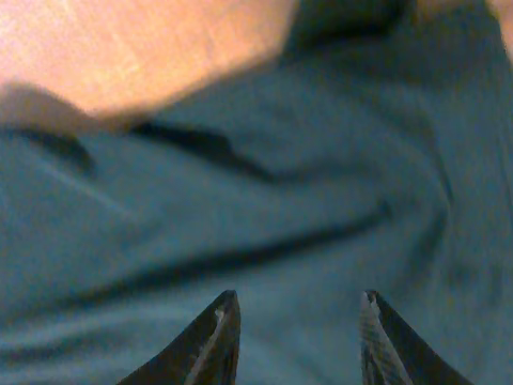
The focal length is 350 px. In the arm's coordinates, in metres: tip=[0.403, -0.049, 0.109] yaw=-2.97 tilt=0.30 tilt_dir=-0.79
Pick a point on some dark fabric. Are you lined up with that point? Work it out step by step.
Dark fabric: pixel (332, 180)
Spot straight below the gripper: (335, 213)
Offset right in the picture ≈ -0.003 m
Offset up in the picture ≈ 0.020 m
Picture right, in the arm's axes = (cos(yaw), sin(yaw)) = (cos(-2.97), sin(-2.97)) = (-0.985, -0.171)
Picture up, in the arm's axes = (-sin(yaw), cos(yaw)) = (0.171, -0.985)
Move = offset right × picture right + offset up × picture up = -0.003 × (-0.985, -0.171) + 0.020 × (0.171, -0.985) = (0.006, -0.019) m
Goal = tip + move = (0.403, -0.049) + (0.006, -0.019) = (0.409, -0.068) m
Distance to move = √(0.006² + (-0.019)²) = 0.01992 m
Lined up (within 0.02 m)? 0.01992 < 0.02, so yes
